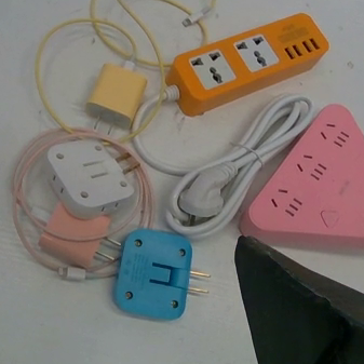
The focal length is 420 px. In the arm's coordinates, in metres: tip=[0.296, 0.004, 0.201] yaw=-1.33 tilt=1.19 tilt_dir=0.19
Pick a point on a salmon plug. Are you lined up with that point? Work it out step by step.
Salmon plug: at (74, 235)
Where the gripper would land if lowered straight down: (89, 289)
Error right in the image ≈ -0.014 m
Error up in the image ≈ 0.036 m
Image right, in the arm's axes = (cos(yaw), sin(yaw)) = (cos(-1.33), sin(-1.33)) = (0.238, -0.971)
Image up, in the arm's axes = (-sin(yaw), cos(yaw)) = (0.971, 0.238)
Move = error right × image right + error up × image up = -0.014 × (0.238, -0.971) + 0.036 × (0.971, 0.238) = (0.032, 0.022) m
New position = tip + move = (0.296, 0.004) + (0.032, 0.022) = (0.328, 0.026) m
Distance to move = √(0.032² + 0.022²) = 0.039 m
Lined up (within 0.02 m)? 0.039 ≥ 0.02, so no
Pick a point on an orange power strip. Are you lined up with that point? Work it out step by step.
Orange power strip: at (248, 62)
Where the gripper would land if lowered straight down: (89, 289)
Error right in the image ≈ 0.135 m
Error up in the image ≈ 0.199 m
Image right, in the arm's axes = (cos(yaw), sin(yaw)) = (cos(-1.33), sin(-1.33)) = (0.238, -0.971)
Image up, in the arm's axes = (-sin(yaw), cos(yaw)) = (0.971, 0.238)
Move = error right × image right + error up × image up = 0.135 × (0.238, -0.971) + 0.199 × (0.971, 0.238) = (0.225, -0.084) m
New position = tip + move = (0.296, 0.004) + (0.225, -0.084) = (0.521, -0.080) m
Distance to move = √(0.225² + (-0.084)²) = 0.240 m
Lined up (within 0.02 m)? 0.240 ≥ 0.02, so no
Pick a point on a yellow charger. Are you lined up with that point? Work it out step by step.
Yellow charger: at (113, 100)
Where the gripper would land if lowered straight down: (89, 289)
Error right in the image ≈ 0.014 m
Error up in the image ≈ 0.152 m
Image right, in the arm's axes = (cos(yaw), sin(yaw)) = (cos(-1.33), sin(-1.33)) = (0.238, -0.971)
Image up, in the arm's axes = (-sin(yaw), cos(yaw)) = (0.971, 0.238)
Move = error right × image right + error up × image up = 0.014 × (0.238, -0.971) + 0.152 × (0.971, 0.238) = (0.151, 0.023) m
New position = tip + move = (0.296, 0.004) + (0.151, 0.023) = (0.447, 0.027) m
Distance to move = √(0.151² + 0.023²) = 0.153 m
Lined up (within 0.02 m)? 0.153 ≥ 0.02, so no
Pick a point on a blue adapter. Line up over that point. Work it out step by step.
Blue adapter: at (154, 273)
Where the gripper would land if lowered straight down: (89, 289)
Error right in the image ≈ 0.048 m
Error up in the image ≈ 0.011 m
Image right, in the arm's axes = (cos(yaw), sin(yaw)) = (cos(-1.33), sin(-1.33)) = (0.238, -0.971)
Image up, in the arm's axes = (-sin(yaw), cos(yaw)) = (0.971, 0.238)
Move = error right × image right + error up × image up = 0.048 × (0.238, -0.971) + 0.011 × (0.971, 0.238) = (0.022, -0.044) m
New position = tip + move = (0.296, 0.004) + (0.022, -0.044) = (0.318, -0.040) m
Distance to move = √(0.022² + (-0.044)²) = 0.049 m
Lined up before the move (within 0.02 m)? 0.049 ≥ 0.02, so no
